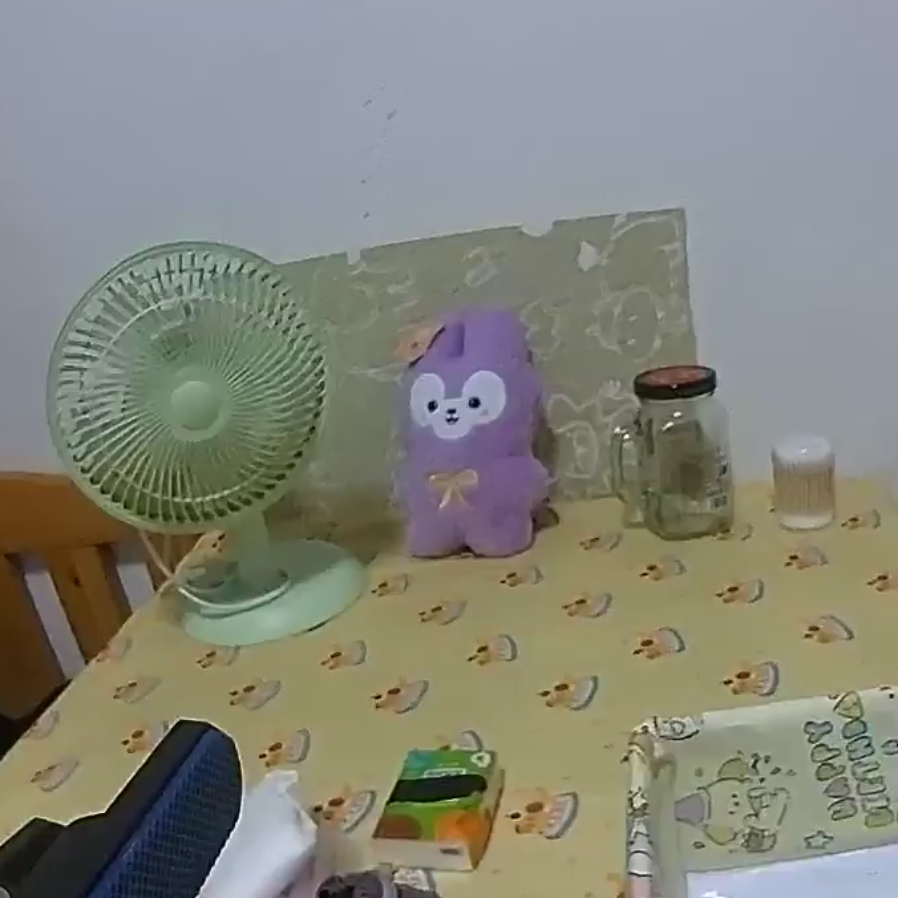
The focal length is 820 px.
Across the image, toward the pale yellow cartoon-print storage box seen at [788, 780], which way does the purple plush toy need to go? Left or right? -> right
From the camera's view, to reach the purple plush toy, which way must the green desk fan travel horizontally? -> right
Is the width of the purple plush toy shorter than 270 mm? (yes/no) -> yes
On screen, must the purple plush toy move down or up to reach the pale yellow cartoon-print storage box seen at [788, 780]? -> down
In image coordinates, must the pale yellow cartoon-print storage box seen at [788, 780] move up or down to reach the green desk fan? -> up
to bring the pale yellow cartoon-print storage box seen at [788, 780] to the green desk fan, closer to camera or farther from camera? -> farther
